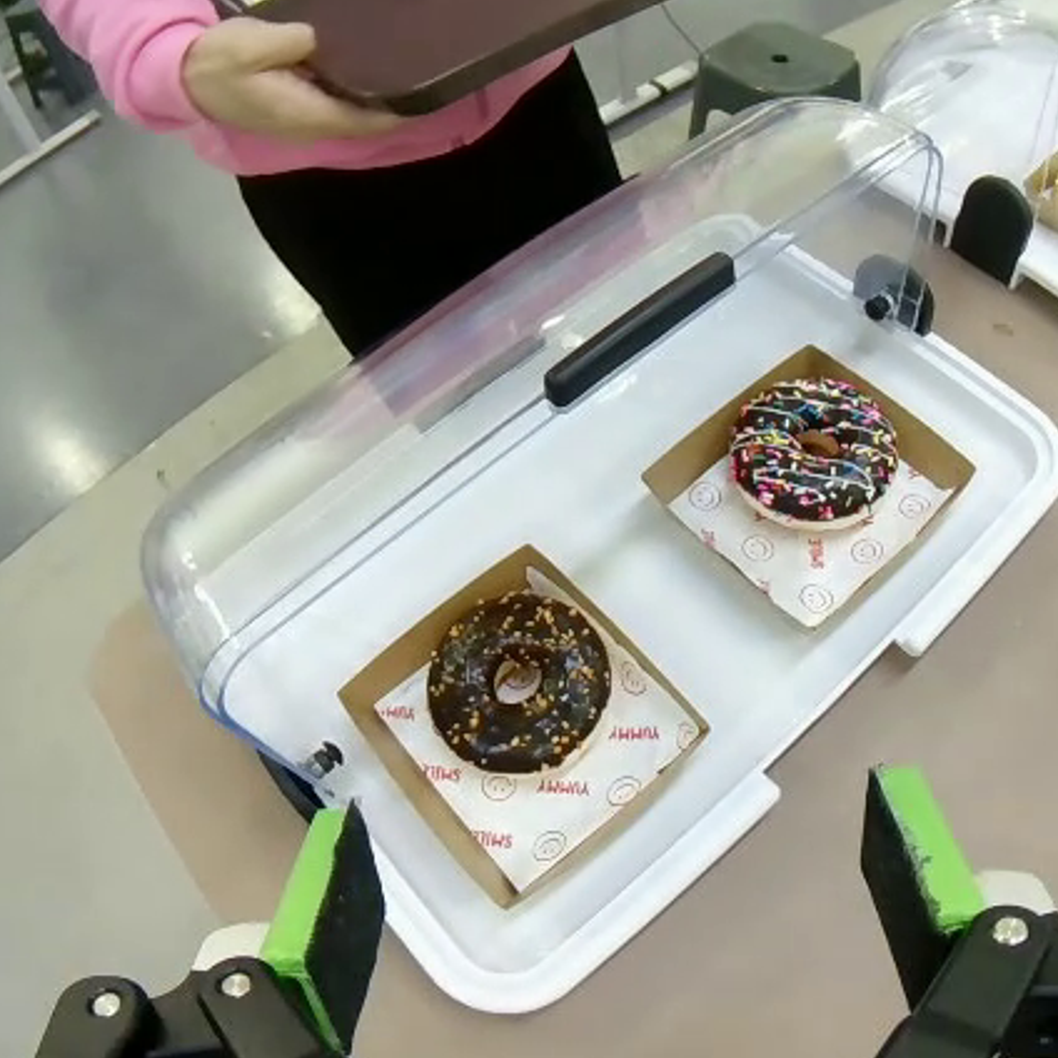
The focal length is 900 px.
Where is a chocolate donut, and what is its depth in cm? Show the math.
Location: (525, 630)
Endpoints: (477, 765), (558, 602)
Size in pixels = sqrt((558 - 477)^2 + (765 - 602)^2) = 182 px
Physical size: about 9.0 cm
Distance from the camera = focal length * physical size / size in pixels = 900 * 9.0 / 182 = 44.5 cm
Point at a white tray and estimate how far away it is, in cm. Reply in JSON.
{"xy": [552, 482], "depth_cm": 52.8}
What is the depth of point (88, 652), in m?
1.51
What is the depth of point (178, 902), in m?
1.27
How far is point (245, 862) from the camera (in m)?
0.43
